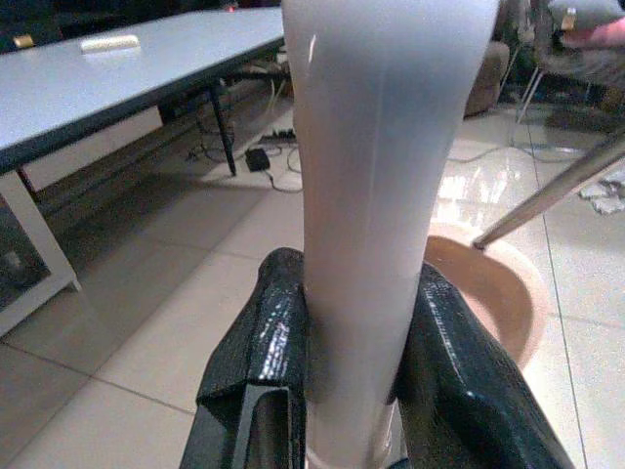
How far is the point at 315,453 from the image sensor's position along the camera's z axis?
9.2cm

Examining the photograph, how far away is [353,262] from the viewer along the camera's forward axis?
0.199ft

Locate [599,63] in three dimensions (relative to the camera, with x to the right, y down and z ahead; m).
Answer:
(0.888, -0.537, 1.217)

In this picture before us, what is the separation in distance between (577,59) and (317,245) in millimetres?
1542

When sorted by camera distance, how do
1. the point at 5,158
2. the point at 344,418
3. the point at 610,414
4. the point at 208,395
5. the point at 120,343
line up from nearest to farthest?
the point at 208,395 < the point at 344,418 < the point at 5,158 < the point at 610,414 < the point at 120,343

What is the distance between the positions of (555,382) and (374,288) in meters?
0.903

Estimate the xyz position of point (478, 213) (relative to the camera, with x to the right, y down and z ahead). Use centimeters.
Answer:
(48.6, -6.5, 117.0)

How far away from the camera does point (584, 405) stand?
0.742m

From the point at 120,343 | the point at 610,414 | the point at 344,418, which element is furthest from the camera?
the point at 120,343

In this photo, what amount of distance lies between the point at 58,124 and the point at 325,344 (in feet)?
1.533

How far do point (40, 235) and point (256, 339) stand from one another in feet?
3.895

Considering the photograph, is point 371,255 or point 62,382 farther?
point 62,382

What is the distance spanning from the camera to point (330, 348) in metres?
0.071

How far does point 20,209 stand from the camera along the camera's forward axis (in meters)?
0.970

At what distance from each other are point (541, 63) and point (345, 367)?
1524 millimetres

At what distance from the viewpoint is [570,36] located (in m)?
1.223

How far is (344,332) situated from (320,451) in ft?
0.135

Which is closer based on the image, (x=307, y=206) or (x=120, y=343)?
(x=307, y=206)

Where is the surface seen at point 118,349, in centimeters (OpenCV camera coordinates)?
(-45.5, 26.5, 91.4)

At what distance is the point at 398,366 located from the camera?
0.073m

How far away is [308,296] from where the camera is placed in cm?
7.1

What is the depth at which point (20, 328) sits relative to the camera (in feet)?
3.232
